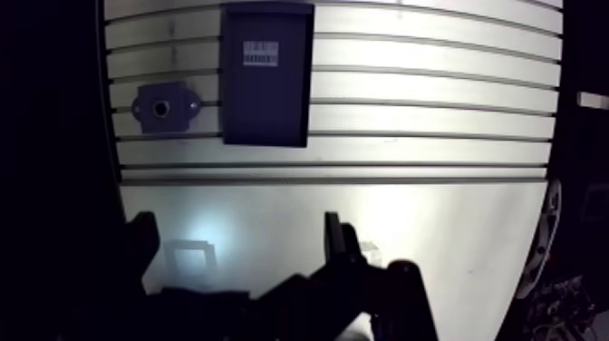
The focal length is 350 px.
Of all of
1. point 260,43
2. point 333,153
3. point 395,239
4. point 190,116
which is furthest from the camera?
point 395,239

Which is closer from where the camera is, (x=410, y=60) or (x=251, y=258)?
(x=410, y=60)

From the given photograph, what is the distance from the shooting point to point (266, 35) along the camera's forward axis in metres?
0.472

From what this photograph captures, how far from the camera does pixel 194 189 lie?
0.553 metres

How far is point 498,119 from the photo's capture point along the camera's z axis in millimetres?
520

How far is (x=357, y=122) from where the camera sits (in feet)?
1.723

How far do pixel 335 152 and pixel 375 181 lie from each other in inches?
3.19

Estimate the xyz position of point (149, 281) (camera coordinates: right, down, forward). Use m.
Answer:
(-0.299, 0.201, 0.622)

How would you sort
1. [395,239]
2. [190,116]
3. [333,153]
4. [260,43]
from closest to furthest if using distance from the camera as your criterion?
[260,43]
[190,116]
[333,153]
[395,239]

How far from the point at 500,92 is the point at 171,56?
53.8cm

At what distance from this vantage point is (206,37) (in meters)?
0.478

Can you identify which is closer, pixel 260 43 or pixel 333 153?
pixel 260 43

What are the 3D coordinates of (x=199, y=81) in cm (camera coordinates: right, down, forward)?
(-15.5, -15.1, 50.1)

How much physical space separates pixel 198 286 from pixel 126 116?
33.8cm

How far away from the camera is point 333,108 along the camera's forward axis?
0.517m

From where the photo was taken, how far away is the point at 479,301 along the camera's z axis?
25.37 inches

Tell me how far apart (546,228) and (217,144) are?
2.138ft

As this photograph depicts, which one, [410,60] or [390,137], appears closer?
[410,60]

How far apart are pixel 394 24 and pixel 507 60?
21.0 cm

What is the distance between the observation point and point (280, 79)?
1.626 feet

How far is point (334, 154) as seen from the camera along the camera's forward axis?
1.783ft

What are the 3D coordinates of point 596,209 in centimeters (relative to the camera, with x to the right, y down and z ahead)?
(183.3, 18.0, 156.7)

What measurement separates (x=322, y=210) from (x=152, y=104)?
318 mm
